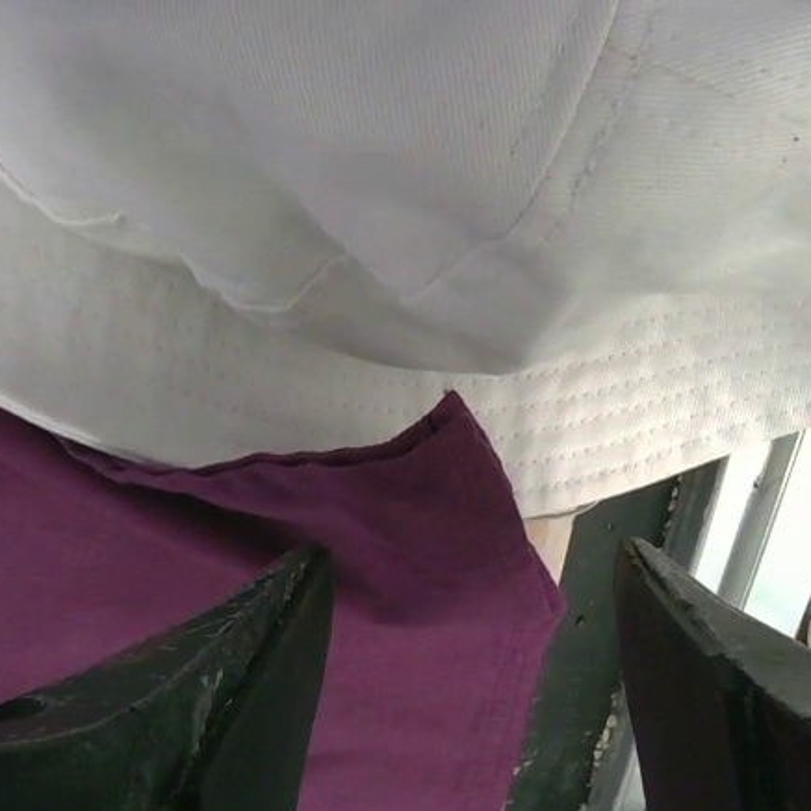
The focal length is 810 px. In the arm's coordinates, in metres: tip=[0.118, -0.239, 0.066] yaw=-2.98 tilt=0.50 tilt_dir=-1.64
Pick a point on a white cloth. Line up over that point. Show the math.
White cloth: pixel (696, 223)
Spot straight below the gripper: (467, 542)
Offset right in the picture ≈ 0.029 m
Offset up in the picture ≈ 0.063 m
Picture right, in the arm's axes = (cos(yaw), sin(yaw)) = (cos(-2.98), sin(-2.98)) = (-0.987, -0.161)
Picture up, in the arm's axes = (-sin(yaw), cos(yaw)) = (0.161, -0.987)
Move = offset right * picture right + offset up * picture up = 0.029 * (-0.987, -0.161) + 0.063 * (0.161, -0.987) = (-0.018, -0.067) m
Goal = tip + move = (0.118, -0.239) + (-0.018, -0.067) = (0.100, -0.306) m
Distance to move = sqrt((-0.018)^2 + (-0.067)^2) = 0.069 m
Lined up already (within 0.02 m)? 0.069 >= 0.02, so no
